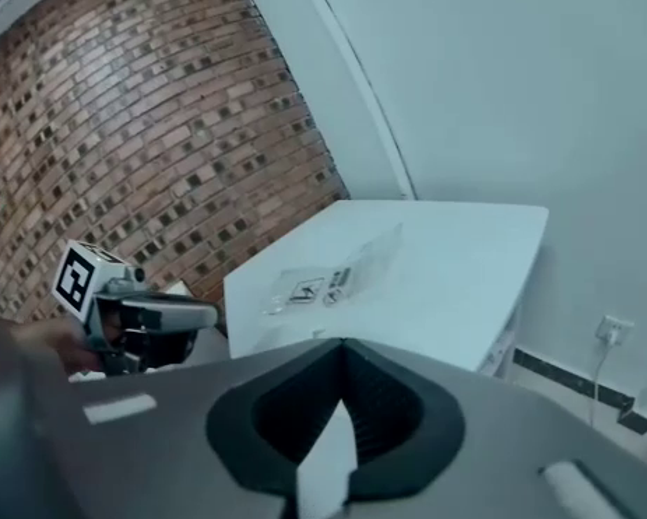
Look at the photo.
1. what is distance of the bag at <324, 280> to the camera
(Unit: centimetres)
I'd estimate 46.6 centimetres.
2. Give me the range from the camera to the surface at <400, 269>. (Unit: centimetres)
37.0 centimetres, roughly.
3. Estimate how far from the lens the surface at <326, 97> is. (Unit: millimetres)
673 millimetres, roughly.
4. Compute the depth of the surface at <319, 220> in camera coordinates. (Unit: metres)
About 0.842 metres from the camera.
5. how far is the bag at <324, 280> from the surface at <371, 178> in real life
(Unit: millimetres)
approx 516 millimetres
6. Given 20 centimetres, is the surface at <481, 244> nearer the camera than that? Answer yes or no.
no
